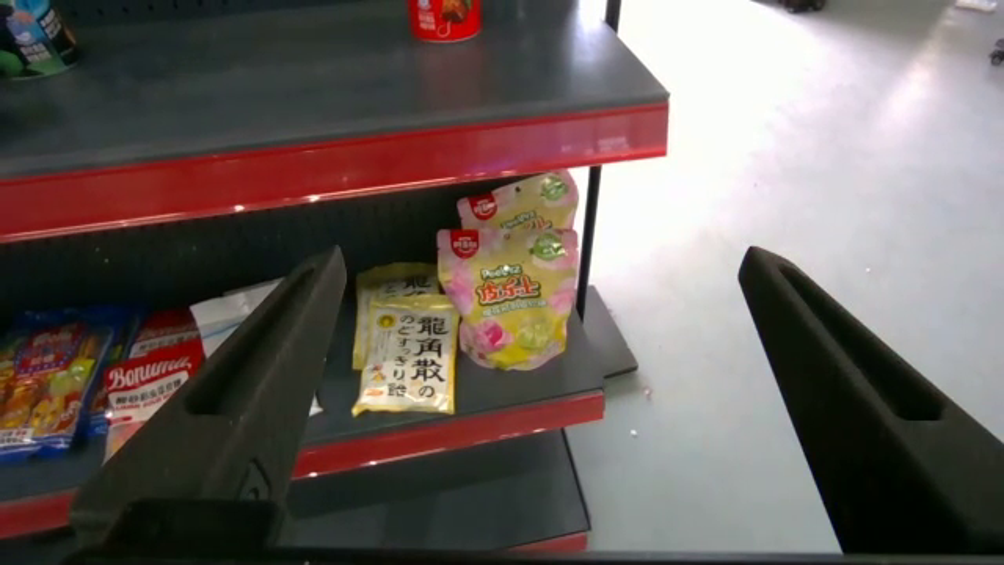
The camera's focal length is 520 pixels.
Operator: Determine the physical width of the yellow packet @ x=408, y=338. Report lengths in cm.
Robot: 12.0 cm
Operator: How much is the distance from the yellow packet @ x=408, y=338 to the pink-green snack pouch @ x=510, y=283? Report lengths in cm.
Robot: 18.8 cm
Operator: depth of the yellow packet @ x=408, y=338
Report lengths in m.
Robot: 0.743 m
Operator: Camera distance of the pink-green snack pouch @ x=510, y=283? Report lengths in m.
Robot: 0.654 m
